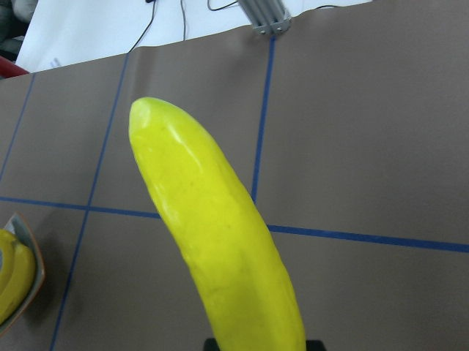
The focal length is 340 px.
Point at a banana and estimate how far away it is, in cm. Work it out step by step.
Location: (206, 208)
Endpoints: (177, 244), (256, 209)
Apparent size = sqrt((256 - 177)**2 + (244 - 209)**2) = 86 px
Real size ~ 3.4 cm
Depth = focal length * real size / apparent size = 340 * 3.4 / 86 = 13.4 cm
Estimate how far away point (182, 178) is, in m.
0.13
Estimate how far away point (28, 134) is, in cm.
95.8
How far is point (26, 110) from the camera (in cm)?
101.4
